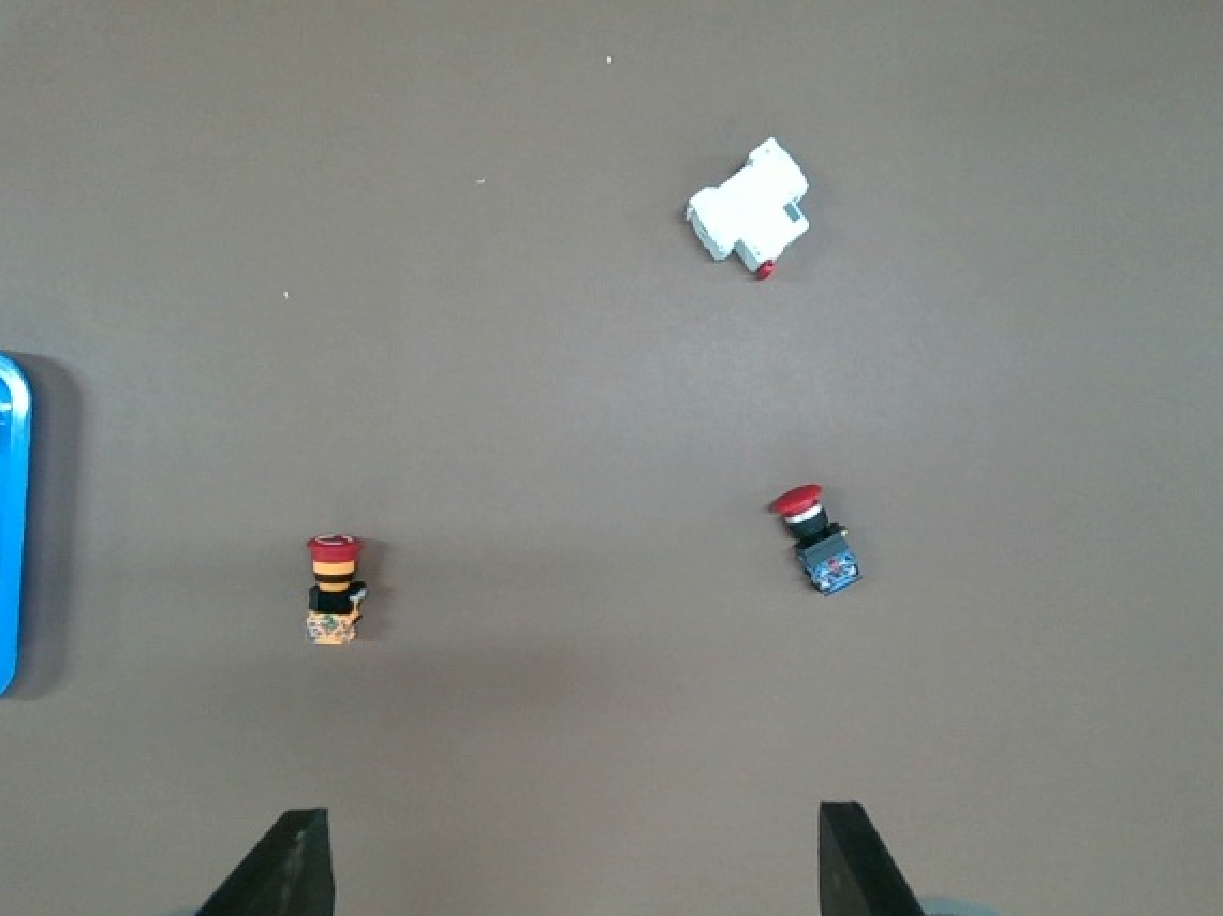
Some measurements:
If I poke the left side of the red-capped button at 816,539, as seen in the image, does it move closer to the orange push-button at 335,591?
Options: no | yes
no

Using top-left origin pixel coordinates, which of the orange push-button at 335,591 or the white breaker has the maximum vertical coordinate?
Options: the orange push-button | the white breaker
the orange push-button

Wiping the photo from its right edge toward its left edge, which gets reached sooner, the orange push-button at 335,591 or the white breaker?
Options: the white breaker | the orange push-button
the white breaker

